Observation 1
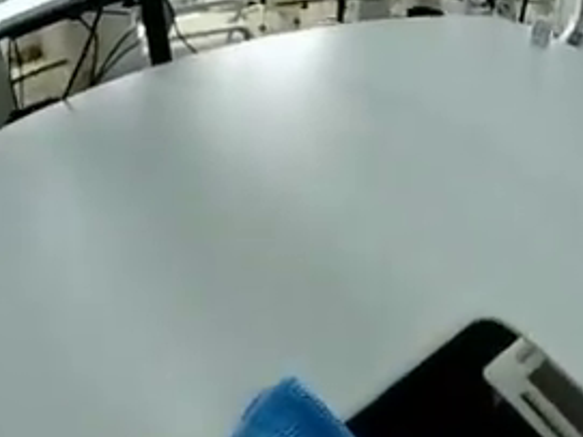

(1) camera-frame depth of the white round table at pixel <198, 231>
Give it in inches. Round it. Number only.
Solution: 10
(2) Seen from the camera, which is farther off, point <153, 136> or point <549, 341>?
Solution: point <153, 136>
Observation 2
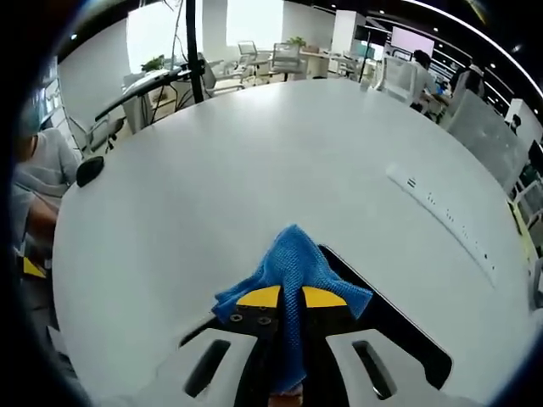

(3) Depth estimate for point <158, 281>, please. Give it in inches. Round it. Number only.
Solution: 5
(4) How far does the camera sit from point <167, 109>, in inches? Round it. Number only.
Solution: 98
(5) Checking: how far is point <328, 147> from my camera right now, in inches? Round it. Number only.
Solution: 10
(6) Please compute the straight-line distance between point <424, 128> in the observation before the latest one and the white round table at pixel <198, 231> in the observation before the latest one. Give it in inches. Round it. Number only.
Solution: 9
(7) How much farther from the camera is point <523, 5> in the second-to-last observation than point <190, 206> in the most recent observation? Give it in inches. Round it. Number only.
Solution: 126
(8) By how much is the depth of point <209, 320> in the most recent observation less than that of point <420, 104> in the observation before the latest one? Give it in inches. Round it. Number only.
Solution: 12
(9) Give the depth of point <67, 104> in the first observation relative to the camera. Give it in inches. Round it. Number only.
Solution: 18
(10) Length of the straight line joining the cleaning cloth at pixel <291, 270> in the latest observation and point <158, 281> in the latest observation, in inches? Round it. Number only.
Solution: 5
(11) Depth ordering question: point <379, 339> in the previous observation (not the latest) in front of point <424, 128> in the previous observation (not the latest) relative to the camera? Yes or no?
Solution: yes
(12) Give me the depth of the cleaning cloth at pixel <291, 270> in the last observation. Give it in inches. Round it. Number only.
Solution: 5
